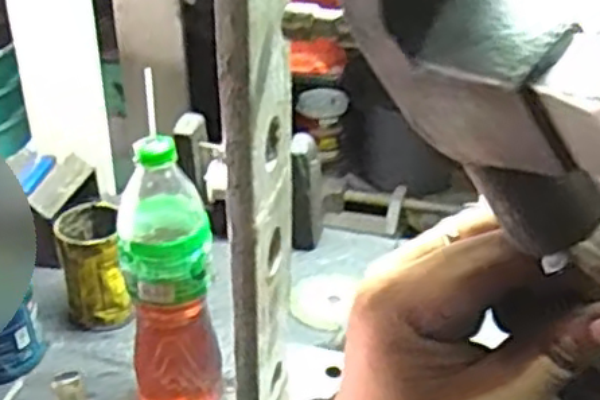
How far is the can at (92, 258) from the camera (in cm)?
87.1
